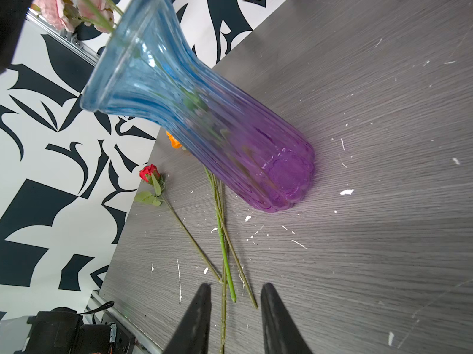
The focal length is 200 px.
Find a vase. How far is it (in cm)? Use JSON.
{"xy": [152, 81], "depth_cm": 13.5}
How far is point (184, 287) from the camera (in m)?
0.336
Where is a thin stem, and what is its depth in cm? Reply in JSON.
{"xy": [171, 209], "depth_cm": 47.9}
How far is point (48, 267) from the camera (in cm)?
60.4
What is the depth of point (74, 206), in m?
0.669
